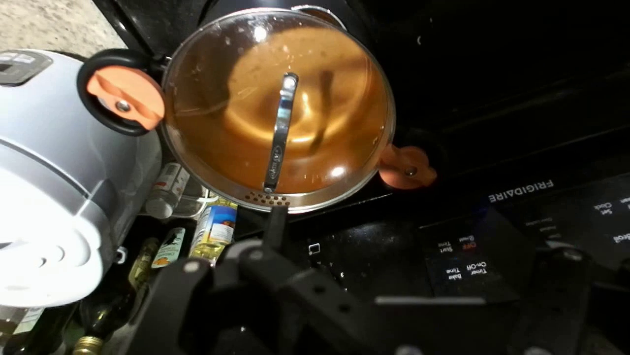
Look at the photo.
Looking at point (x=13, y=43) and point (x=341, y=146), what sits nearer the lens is point (x=341, y=146).
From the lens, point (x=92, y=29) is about 0.450 metres away.
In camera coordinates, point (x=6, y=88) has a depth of 0.381 metres.
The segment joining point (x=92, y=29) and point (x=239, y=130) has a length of 0.247 metres.
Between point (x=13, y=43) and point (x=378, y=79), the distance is 0.478 metres.
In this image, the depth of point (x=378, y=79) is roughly 0.337 metres.
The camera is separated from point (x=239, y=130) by 0.385 metres.
